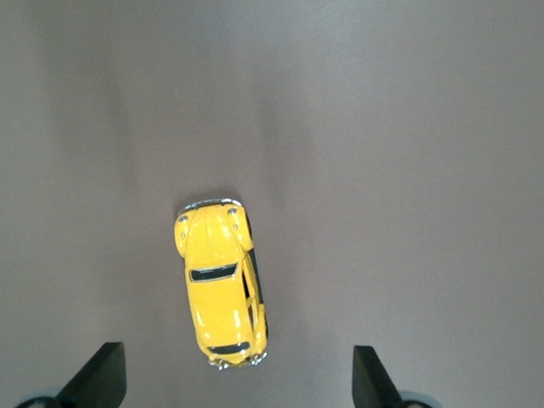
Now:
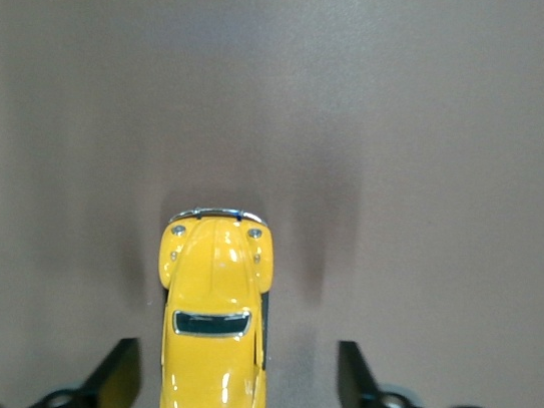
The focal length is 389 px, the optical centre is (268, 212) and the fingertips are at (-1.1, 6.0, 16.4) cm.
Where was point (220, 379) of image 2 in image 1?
[226, 306]
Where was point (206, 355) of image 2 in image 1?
[214, 292]
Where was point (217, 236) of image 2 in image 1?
[208, 218]
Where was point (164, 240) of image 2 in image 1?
[176, 227]
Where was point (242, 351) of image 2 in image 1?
[236, 286]
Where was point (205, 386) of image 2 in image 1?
[218, 312]
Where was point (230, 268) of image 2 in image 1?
[220, 237]
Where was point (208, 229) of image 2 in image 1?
[202, 215]
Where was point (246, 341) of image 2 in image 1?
[237, 279]
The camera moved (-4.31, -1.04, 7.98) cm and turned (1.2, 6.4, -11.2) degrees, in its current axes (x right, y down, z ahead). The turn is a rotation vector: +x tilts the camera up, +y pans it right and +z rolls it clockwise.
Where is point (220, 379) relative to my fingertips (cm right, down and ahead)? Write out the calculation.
Match in image 1: (226, 306)
Lens distortion: small
Corrected for the turn = (226, 306) rotated by (-1.2, -6.4, 11.2) degrees = (162, 302)
Parallax in y = 302 − 379 = -77 px
Pixels from centre = 302 − 212 = 90 px
Depth = (focal length × move down − pixels from centre × move ahead) / parallax = (389 × (-1.04) − 90 × 7.98) / (-77) = (-404.56 − 718.2) / (-77) = -1122.76 / (-77) = 14.6 cm
Right of the camera = (x − centre x) × depth / focal length = (220 − 268) × 14.6 / 389 = -1.8 cm
Down from the camera = (y − centre y) × depth / focal length = (379 − 212) × 14.6 / 389 = 6.3 cm
Offset = (right, down, depth) − fingertips = (-1.8, 6.3, 14.6) − (-1.1, 6.0, 16.4) = (-0.7, 0.3, -1.8) cm
Between the fingers? yes
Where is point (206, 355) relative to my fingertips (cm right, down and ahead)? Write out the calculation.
Match in image 1: (214, 292)
Lens distortion: small
Corrected for the turn = (214, 292) rotated by (-1.2, -6.4, 11.2) degrees = (153, 286)
Parallax in y = 286 − 355 = -69 px
Pixels from centre = 286 − 212 = 74 px
Depth = (focal length × move down − pixels from centre × move ahead) / parallax = (389 × (-1.04) − 74 × 7.98) / (-69) = (-404.56 − 590.52) / (-69) = -995.08 / (-69) = 14.4 cm
Right of the camera = (x − centre x) × depth / focal length = (206 − 268) × 14.4 / 389 = -2.3 cm
Down from the camera = (y − centre y) × depth / focal length = (355 − 212) × 14.4 / 389 = 5.3 cm
Offset = (right, down, depth) − fingertips = (-2.3, 5.3, 14.4) − (-1.1, 6.0, 16.4) = (-1.2, -0.7, -2.0) cm
Between the fingers? yes
